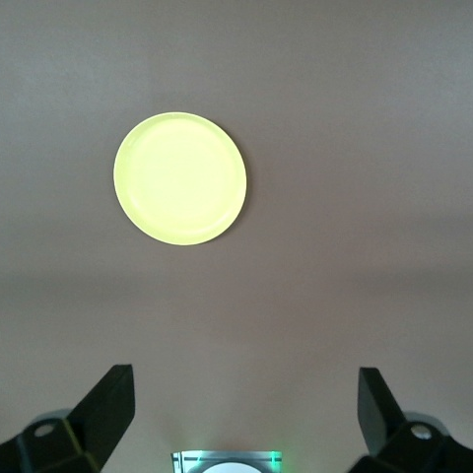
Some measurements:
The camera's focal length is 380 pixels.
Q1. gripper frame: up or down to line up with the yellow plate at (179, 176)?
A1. up

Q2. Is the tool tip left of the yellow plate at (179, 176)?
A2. No.

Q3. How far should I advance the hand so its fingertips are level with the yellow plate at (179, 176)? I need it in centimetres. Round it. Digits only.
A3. 40

